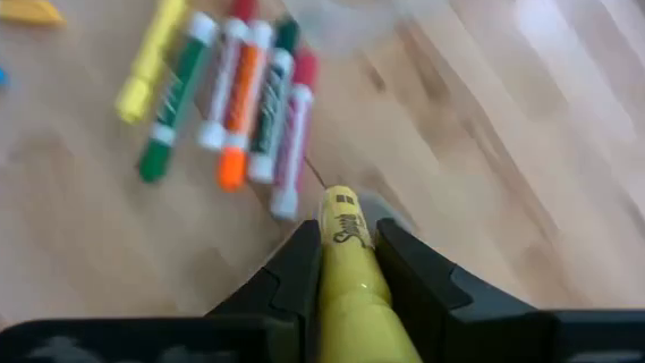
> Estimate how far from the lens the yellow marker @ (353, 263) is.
About 0.087 meters from the camera.
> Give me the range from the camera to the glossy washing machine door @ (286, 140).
I don't see the glossy washing machine door anywhere in the frame.
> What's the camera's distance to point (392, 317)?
Somewhere near 0.070 meters.
